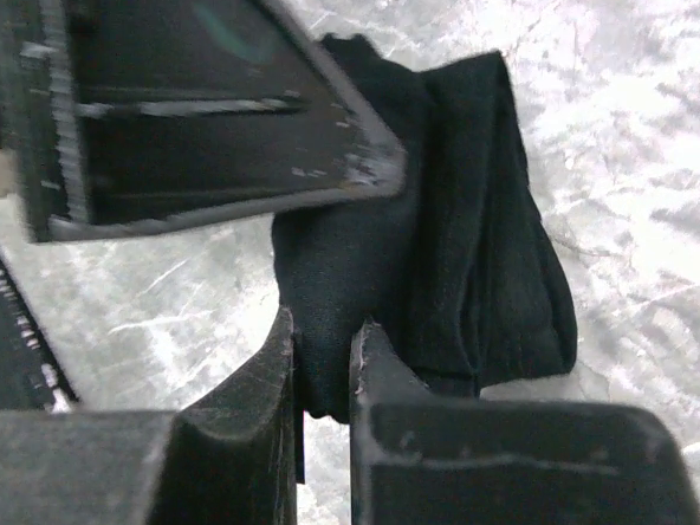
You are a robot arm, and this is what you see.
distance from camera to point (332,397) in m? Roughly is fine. About 0.12 m
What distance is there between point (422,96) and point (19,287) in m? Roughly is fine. About 0.21 m
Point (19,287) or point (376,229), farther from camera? Point (19,287)
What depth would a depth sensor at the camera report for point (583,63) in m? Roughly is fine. About 0.16 m
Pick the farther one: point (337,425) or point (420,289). Point (337,425)
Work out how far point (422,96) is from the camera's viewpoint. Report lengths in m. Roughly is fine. About 0.16 m
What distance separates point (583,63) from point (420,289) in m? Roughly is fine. About 0.09 m
